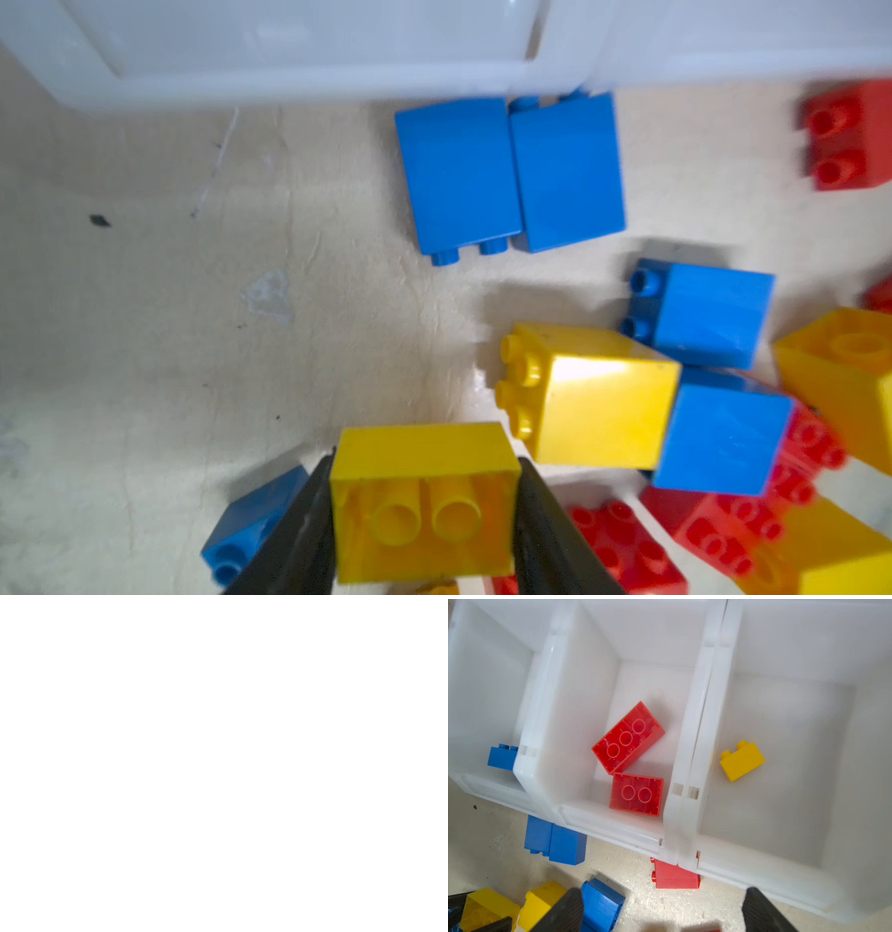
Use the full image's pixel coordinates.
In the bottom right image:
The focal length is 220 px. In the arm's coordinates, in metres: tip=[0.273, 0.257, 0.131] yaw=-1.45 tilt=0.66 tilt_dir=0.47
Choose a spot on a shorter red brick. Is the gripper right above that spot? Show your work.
Shorter red brick: at (636, 794)
Going straight down, the gripper lands at: (687, 863)
Error right in the picture ≈ -0.047 m
Error up in the picture ≈ 0.050 m
Picture right, in the arm's axes = (cos(yaw), sin(yaw)) = (cos(-1.45), sin(-1.45)) = (0.121, -0.993)
Picture up, in the arm's axes = (-sin(yaw), cos(yaw)) = (0.993, 0.121)
Move = error right × picture right + error up × picture up = -0.047 × (0.121, -0.993) + 0.050 × (0.993, 0.121) = (0.044, 0.053) m
New position = tip + move = (0.273, 0.257) + (0.044, 0.053) = (0.317, 0.310) m
Distance to move = √(0.044² + 0.053²) = 0.069 m
Lined up (within 0.02 m)? 0.069 ≥ 0.02, so no
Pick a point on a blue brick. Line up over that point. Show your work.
Blue brick: at (502, 758)
Going straight down, the gripper lands at: (687, 863)
Error right in the picture ≈ -0.193 m
Error up in the picture ≈ 0.088 m
Picture right, in the arm's axes = (cos(yaw), sin(yaw)) = (cos(-1.45), sin(-1.45)) = (0.121, -0.993)
Picture up, in the arm's axes = (-sin(yaw), cos(yaw)) = (0.993, 0.121)
Move = error right × picture right + error up × picture up = -0.193 × (0.121, -0.993) + 0.088 × (0.993, 0.121) = (0.064, 0.202) m
New position = tip + move = (0.273, 0.257) + (0.064, 0.202) = (0.337, 0.459) m
Distance to move = √(0.064² + 0.202²) = 0.212 m
Lined up before moving (within 0.02 m)? 0.212 ≥ 0.02, so no
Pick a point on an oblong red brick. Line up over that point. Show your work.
Oblong red brick: at (628, 738)
Going straight down, the gripper lands at: (687, 863)
Error right in the picture ≈ -0.056 m
Error up in the picture ≈ 0.101 m
Picture right, in the arm's axes = (cos(yaw), sin(yaw)) = (cos(-1.45), sin(-1.45)) = (0.121, -0.993)
Picture up, in the arm's axes = (-sin(yaw), cos(yaw)) = (0.993, 0.121)
Move = error right × picture right + error up × picture up = -0.056 × (0.121, -0.993) + 0.101 × (0.993, 0.121) = (0.094, 0.068) m
New position = tip + move = (0.273, 0.257) + (0.094, 0.068) = (0.367, 0.325) m
Distance to move = √(0.094² + 0.068²) = 0.116 m
Lined up before moving (within 0.02 m)? 0.116 ≥ 0.02, so no
